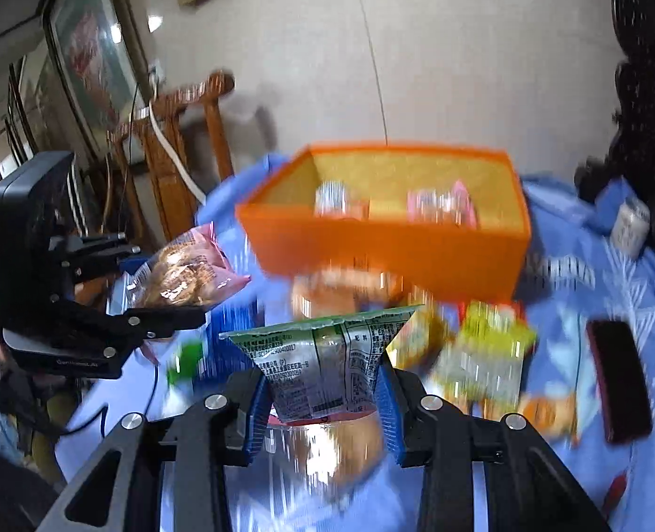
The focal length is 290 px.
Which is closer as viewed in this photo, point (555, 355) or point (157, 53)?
point (555, 355)

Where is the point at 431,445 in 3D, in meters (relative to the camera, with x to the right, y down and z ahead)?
(0.027, 0.045, 0.060)

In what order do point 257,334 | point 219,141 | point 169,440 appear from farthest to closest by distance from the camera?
point 219,141 → point 257,334 → point 169,440

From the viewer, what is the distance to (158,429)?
0.206 feet

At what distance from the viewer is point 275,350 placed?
9.2 cm

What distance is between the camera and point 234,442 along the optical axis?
2.48 inches

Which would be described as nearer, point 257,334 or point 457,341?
point 257,334

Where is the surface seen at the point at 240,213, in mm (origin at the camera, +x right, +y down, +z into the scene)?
(-108, -65, 345)

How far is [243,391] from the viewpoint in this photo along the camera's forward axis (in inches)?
3.27

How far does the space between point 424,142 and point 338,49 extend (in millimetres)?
255

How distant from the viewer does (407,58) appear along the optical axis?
41.3 cm

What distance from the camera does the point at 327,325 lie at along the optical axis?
92 millimetres

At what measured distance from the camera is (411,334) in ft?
0.824

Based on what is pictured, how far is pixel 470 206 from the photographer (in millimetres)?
387

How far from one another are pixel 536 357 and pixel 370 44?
0.557 metres

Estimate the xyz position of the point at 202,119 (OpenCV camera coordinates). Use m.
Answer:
(-0.361, -0.429, 0.712)

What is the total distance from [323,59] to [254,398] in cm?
60.7

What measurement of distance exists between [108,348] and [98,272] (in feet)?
0.285

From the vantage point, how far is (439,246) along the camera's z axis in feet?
0.861

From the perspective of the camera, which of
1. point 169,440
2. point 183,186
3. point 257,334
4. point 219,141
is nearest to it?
point 169,440

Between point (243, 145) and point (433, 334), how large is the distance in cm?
69.3

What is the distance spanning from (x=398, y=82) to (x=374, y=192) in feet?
0.744
